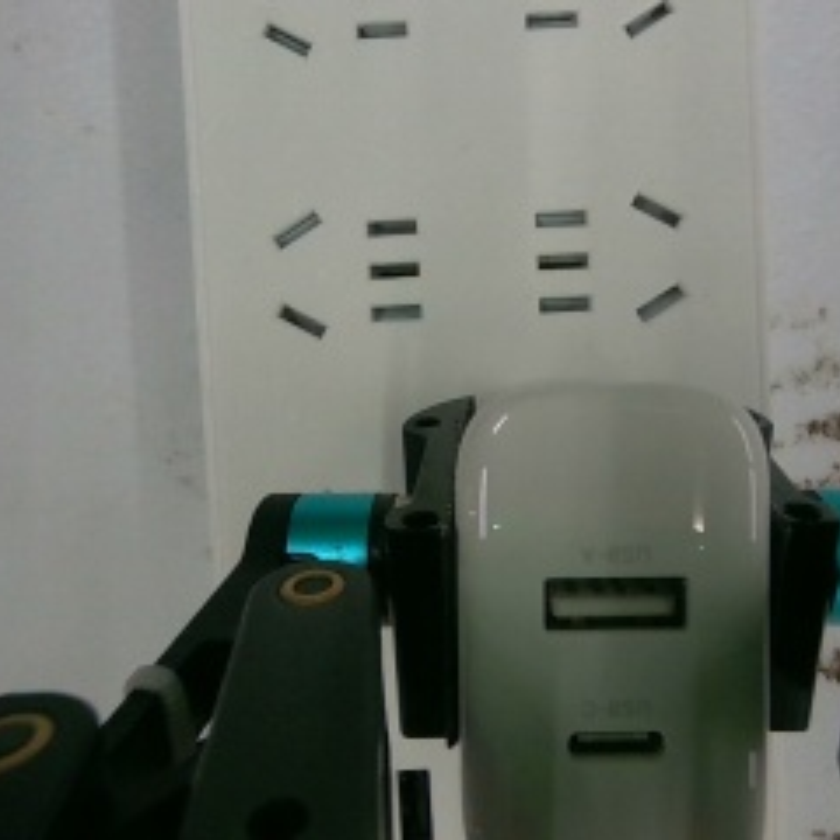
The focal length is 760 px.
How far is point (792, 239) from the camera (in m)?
0.14
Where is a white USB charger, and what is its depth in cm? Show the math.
Location: (610, 614)
Endpoints: (460, 612), (764, 612)
Apparent size = 764 − 460 = 304 px
Actual size ≈ 3.0 cm
Depth = focal length × actual size / apparent size = 760 × 3.0 / 304 = 7.5 cm
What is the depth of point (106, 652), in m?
0.15
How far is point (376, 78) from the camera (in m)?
0.11
